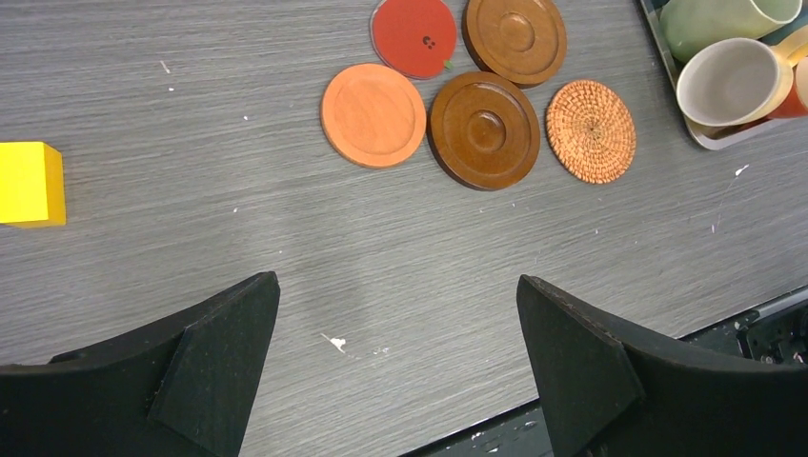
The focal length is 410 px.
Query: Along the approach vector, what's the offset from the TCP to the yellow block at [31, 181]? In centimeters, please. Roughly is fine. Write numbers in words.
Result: ten centimetres
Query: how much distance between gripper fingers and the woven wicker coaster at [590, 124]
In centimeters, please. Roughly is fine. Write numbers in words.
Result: thirty-five centimetres
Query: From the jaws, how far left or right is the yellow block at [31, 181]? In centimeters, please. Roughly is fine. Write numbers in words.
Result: left twenty-three centimetres
